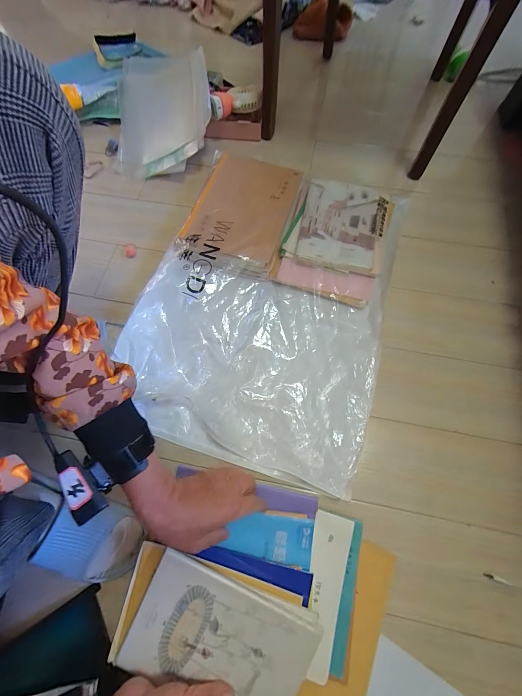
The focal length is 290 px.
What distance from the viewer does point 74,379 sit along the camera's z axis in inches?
10.55

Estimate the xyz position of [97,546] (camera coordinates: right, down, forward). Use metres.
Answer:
(-0.223, 0.270, 0.396)

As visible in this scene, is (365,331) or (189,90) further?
(189,90)

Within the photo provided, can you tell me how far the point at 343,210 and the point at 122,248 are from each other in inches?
18.54

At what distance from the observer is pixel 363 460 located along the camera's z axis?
462mm

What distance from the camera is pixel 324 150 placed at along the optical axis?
0.720 metres

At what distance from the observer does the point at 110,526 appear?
0.405 m

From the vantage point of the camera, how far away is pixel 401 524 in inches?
16.87

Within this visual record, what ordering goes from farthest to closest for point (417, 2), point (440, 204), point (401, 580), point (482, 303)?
point (417, 2) → point (440, 204) → point (482, 303) → point (401, 580)

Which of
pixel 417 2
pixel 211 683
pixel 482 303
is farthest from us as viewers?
pixel 417 2

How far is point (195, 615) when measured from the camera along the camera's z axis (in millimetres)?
345

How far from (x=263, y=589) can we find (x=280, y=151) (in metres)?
0.882

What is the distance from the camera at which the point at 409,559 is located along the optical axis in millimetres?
412

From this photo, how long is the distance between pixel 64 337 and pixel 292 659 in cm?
43.4

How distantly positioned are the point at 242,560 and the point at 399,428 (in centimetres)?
30.7

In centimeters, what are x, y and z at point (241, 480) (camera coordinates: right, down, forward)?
(-2.5, 16.7, 36.5)

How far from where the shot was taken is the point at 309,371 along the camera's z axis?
1.647ft

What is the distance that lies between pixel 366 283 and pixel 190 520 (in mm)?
477

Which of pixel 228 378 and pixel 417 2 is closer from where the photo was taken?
pixel 228 378

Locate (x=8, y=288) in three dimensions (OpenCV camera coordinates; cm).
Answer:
(-19.5, -4.6, 22.4)

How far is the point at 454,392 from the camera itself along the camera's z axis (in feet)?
1.626

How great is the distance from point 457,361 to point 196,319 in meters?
0.467
